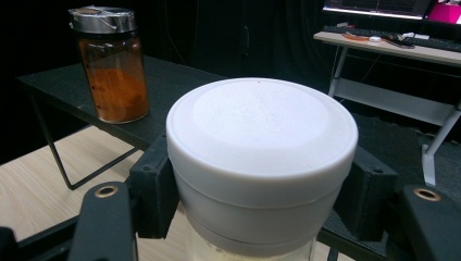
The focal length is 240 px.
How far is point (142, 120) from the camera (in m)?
0.259
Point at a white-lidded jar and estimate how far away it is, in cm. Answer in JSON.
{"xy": [260, 158], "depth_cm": 6.0}
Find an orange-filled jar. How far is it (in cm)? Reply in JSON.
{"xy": [109, 65], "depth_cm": 21.5}
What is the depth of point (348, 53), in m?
2.027
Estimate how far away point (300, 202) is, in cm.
6.1
